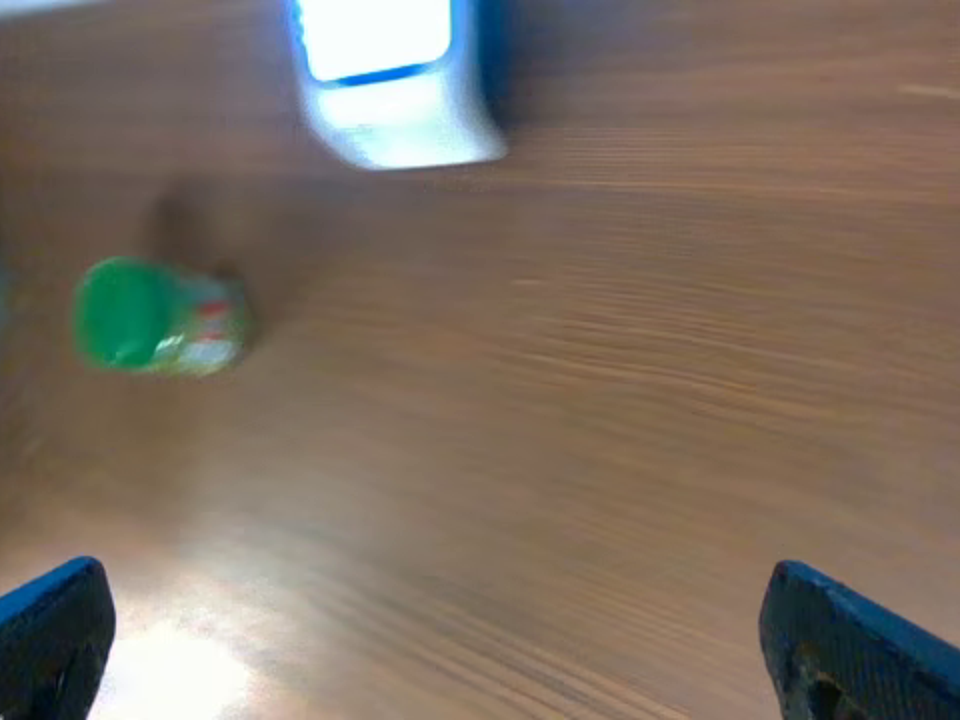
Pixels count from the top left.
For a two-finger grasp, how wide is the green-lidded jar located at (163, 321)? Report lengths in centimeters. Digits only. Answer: 6.6
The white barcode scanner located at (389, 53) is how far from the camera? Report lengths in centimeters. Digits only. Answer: 32.9
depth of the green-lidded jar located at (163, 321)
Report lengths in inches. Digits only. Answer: 15.2
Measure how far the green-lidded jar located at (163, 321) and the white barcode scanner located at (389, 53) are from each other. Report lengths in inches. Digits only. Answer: 7.9
